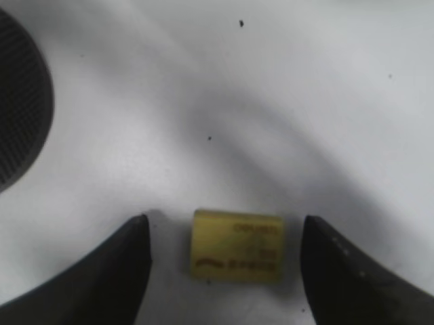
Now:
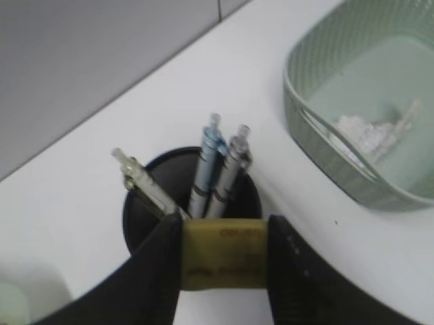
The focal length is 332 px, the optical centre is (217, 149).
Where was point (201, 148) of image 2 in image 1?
out of view
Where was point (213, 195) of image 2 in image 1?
out of view
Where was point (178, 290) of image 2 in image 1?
on the gripper
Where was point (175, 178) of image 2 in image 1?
out of view
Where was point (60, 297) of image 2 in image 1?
out of view
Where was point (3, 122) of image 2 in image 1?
out of view
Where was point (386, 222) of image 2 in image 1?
[362, 26]
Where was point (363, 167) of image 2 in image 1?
out of view
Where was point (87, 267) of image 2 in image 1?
out of view
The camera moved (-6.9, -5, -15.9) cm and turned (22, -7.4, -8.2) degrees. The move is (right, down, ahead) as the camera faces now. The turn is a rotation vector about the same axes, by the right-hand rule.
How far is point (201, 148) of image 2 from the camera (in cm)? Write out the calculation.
Match in image 1: out of view, so can't triangulate
Estimated depth ≈ 20.5 cm
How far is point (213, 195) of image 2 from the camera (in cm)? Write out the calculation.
Match in image 1: out of view, so can't triangulate
Estimated depth ≈ 22.1 cm
